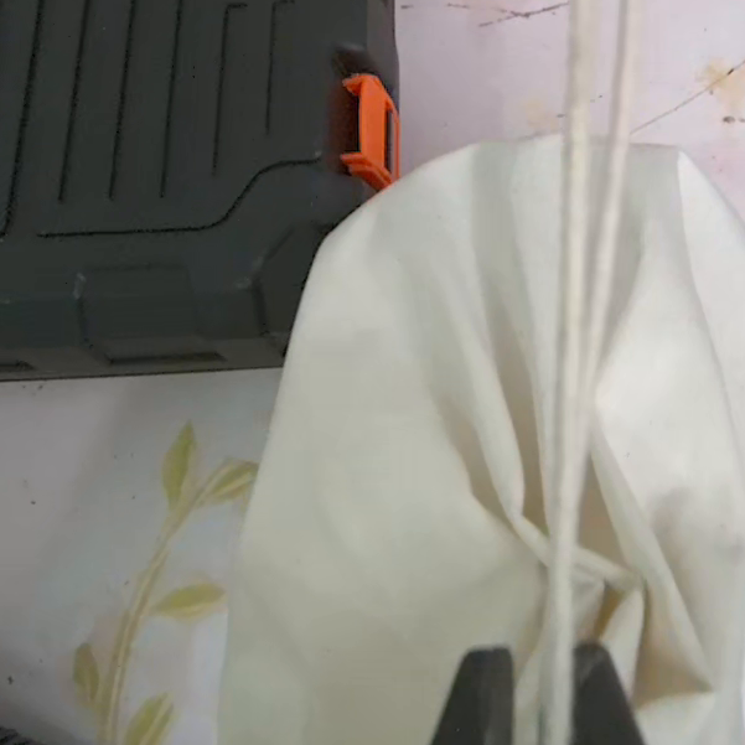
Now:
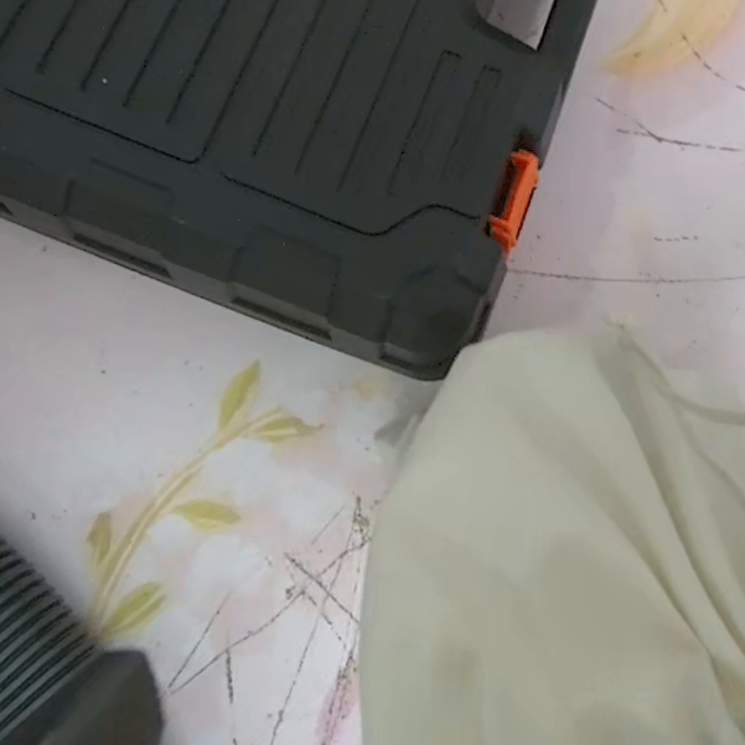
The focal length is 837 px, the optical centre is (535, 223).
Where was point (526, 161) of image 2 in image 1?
[363, 84]
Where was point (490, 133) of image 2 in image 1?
[304, 67]
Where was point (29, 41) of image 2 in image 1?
out of view
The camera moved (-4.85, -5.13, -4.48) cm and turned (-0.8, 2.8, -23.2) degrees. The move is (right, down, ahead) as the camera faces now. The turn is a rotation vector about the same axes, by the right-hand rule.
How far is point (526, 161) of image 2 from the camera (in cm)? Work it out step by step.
Match in image 1: (363, 84)
Lens distortion: small, but non-square pixels can throw off triangulation
Depth ≈ 34.0 cm
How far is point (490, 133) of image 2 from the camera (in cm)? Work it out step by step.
Match in image 1: (304, 67)
Lens distortion: small, but non-square pixels can throw off triangulation
Depth ≈ 32.8 cm
